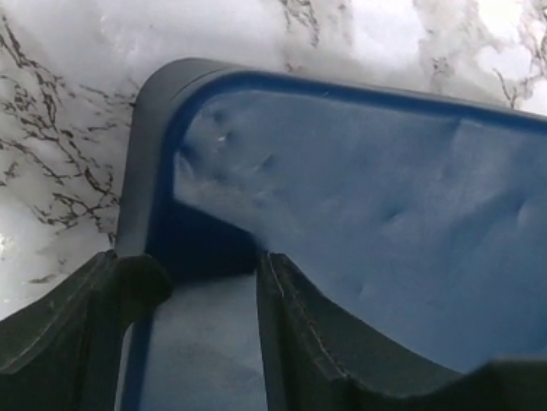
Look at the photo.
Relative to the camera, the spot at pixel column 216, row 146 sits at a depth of 140 mm.
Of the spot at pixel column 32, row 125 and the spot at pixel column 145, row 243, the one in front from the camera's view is the spot at pixel column 145, row 243.
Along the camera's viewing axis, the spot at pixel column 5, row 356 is 76 mm out.
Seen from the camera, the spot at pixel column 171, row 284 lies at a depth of 146 mm.
